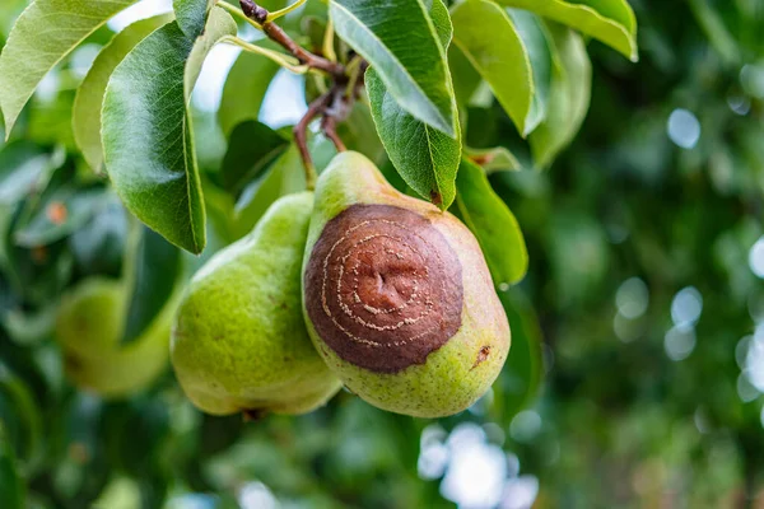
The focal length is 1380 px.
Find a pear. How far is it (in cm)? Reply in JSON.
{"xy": [397, 297], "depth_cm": 44.8}
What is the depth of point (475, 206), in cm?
53.7
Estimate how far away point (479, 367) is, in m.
0.455
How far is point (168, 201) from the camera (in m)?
0.453
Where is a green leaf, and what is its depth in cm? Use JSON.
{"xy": [161, 130], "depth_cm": 45.4}
